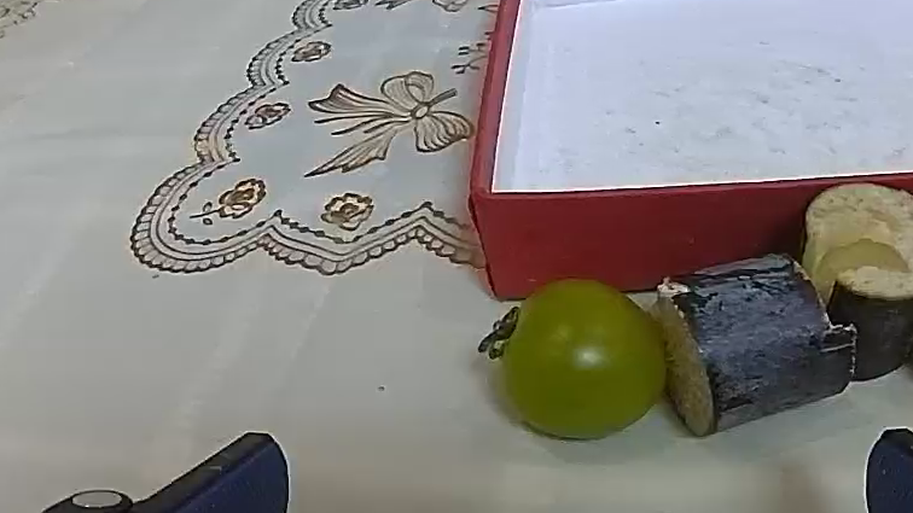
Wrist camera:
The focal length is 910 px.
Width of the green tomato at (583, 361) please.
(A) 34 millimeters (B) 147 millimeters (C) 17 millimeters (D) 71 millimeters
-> A
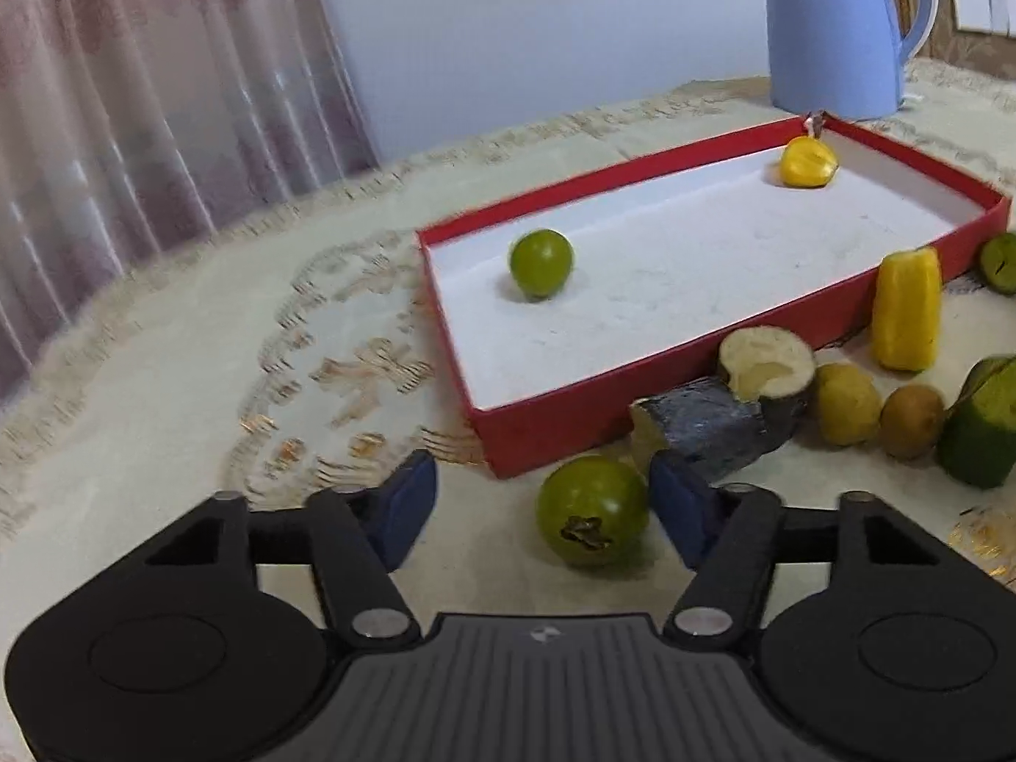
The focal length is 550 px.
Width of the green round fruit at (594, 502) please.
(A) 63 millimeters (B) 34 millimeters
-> B
